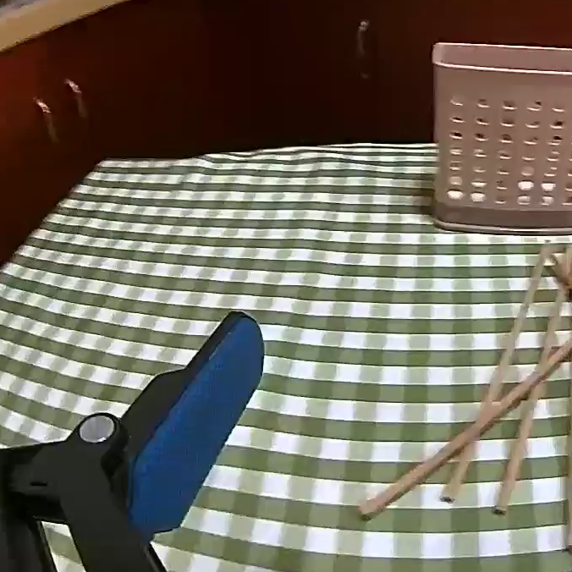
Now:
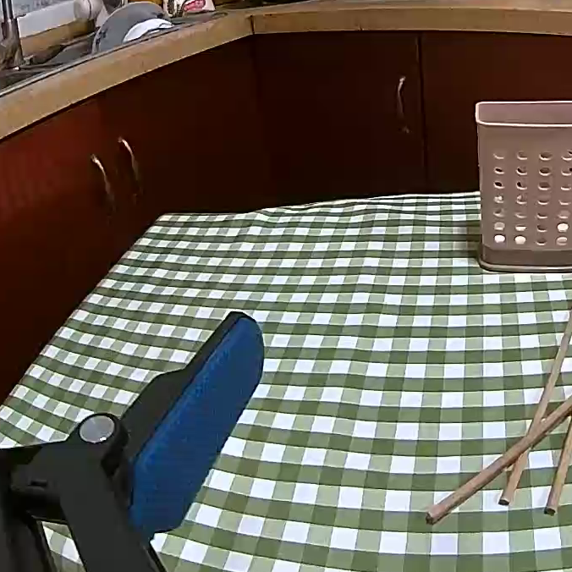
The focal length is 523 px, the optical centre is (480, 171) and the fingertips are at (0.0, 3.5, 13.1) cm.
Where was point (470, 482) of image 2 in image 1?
[409, 474]
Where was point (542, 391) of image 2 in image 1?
[495, 369]
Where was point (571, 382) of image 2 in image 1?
[528, 361]
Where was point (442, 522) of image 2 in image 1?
[377, 519]
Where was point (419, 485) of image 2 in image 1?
[352, 474]
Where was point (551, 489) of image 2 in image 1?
[501, 485]
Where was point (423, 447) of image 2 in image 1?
[359, 429]
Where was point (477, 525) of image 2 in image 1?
[416, 524]
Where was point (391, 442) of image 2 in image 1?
[322, 423]
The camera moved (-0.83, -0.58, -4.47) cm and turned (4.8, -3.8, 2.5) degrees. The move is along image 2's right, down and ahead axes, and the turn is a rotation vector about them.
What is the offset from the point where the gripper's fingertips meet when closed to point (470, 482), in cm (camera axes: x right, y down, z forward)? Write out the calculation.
In image 1: (409, 474)
Lens distortion: too large to triangulate
Estimated depth ≈ 27.2 cm
Right of the camera ≈ -0.6 cm
Down from the camera ≈ 18.6 cm
From the fingertips = (right, down, depth) - fingertips = (-0.6, 18.6, 27.2) - (0.0, 3.5, 13.1) = (-0.6, 15.1, 14.1) cm
Would closing now pinch that exact spot? no
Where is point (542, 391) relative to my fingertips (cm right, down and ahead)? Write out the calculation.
In image 1: (495, 369)
Lens distortion: too large to triangulate
Estimated depth ≈ 34.6 cm
Right of the camera ≈ 4.4 cm
Down from the camera ≈ 15.6 cm
From the fingertips = (right, down, depth) - fingertips = (4.4, 15.6, 34.6) - (0.0, 3.5, 13.1) = (4.4, 12.1, 21.5) cm
Would closing now pinch that exact spot? no
